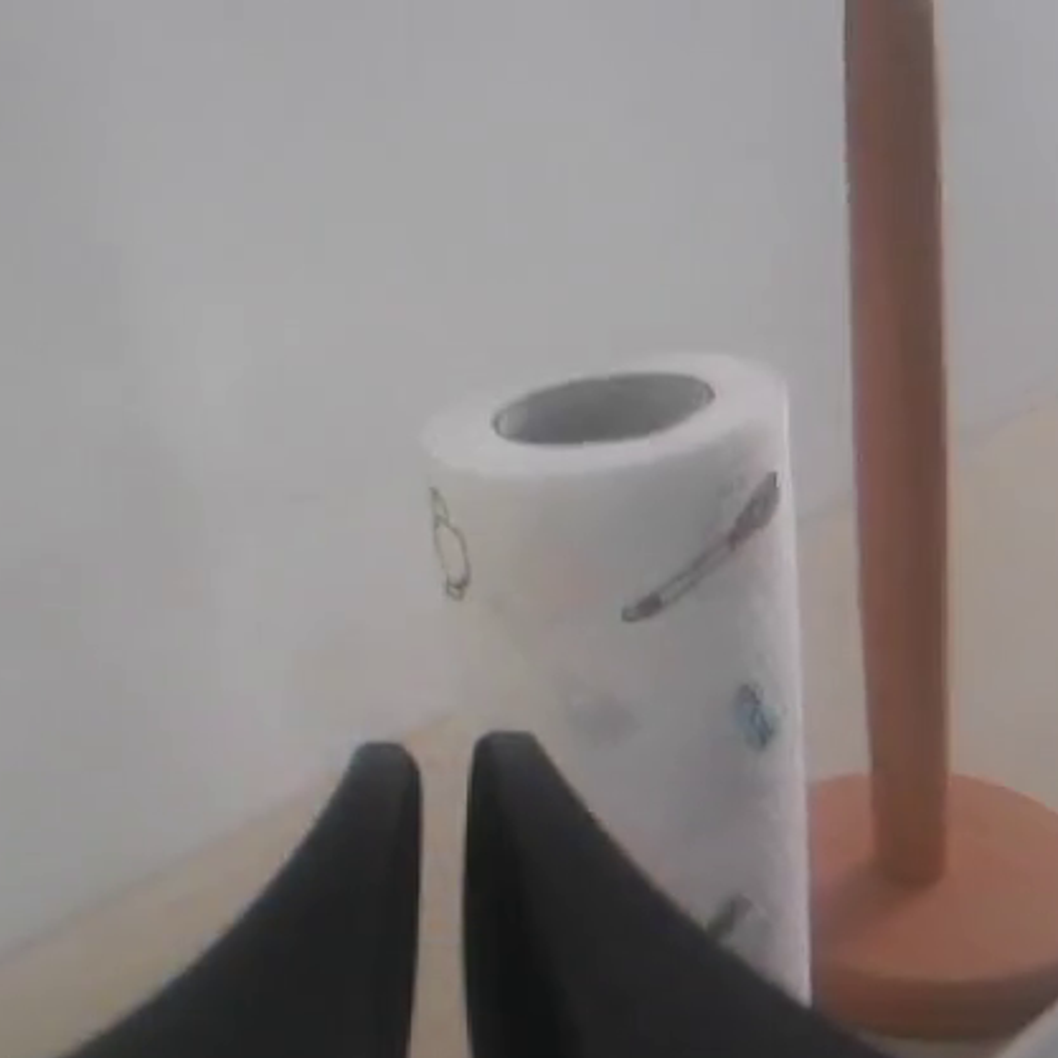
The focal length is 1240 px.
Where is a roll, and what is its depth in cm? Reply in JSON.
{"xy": [650, 582], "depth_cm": 23.9}
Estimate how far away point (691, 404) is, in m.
0.265
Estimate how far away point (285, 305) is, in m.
0.530
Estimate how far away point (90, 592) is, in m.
0.510
